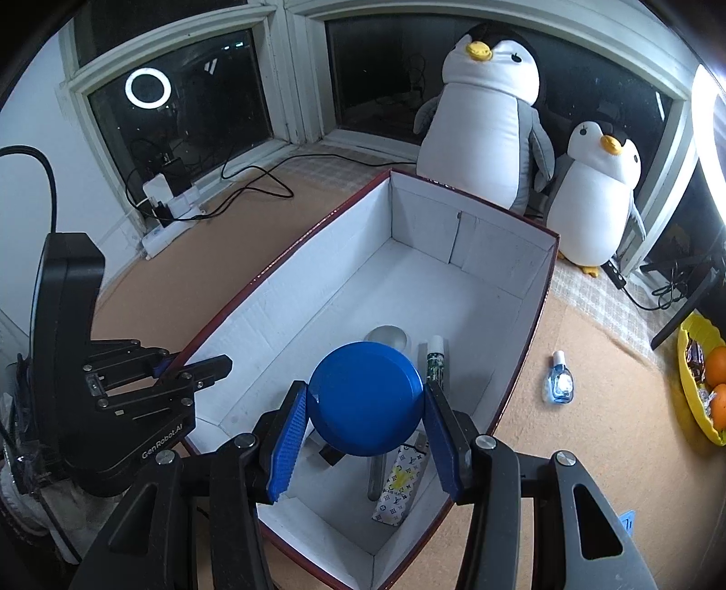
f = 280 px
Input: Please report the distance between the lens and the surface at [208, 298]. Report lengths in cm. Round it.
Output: 32 cm
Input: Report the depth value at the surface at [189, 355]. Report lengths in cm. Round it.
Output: 17 cm
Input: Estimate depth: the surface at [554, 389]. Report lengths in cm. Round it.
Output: 22 cm
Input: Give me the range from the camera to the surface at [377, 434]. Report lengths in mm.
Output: 107 mm
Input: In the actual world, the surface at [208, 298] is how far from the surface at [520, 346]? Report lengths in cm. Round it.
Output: 35 cm
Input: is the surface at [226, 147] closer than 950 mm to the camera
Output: Yep
